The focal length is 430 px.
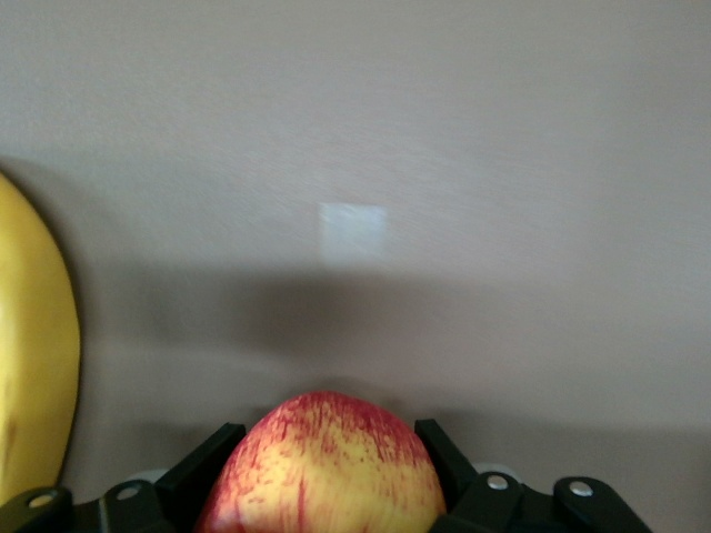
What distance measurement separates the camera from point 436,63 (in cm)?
16.2

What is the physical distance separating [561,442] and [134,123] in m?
0.208

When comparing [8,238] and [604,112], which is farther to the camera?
[604,112]

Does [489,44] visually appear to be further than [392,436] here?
Yes

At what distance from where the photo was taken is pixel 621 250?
0.171 metres

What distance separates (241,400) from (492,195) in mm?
126

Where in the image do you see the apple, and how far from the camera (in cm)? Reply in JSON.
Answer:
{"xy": [324, 468], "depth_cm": 10.8}

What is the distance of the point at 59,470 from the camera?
0.157m

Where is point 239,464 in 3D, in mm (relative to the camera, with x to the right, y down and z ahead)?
(-32, 52, 115)

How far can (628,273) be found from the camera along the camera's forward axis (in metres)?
0.172

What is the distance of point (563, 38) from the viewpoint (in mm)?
164

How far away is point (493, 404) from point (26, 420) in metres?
0.165

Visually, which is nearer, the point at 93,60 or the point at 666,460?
the point at 93,60

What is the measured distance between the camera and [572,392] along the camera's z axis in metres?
0.174

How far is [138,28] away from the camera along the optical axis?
0.510 feet

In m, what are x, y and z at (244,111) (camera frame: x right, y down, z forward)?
(-0.042, -0.059, 0.160)

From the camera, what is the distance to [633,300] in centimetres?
17.3

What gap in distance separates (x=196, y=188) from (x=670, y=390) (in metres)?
0.207
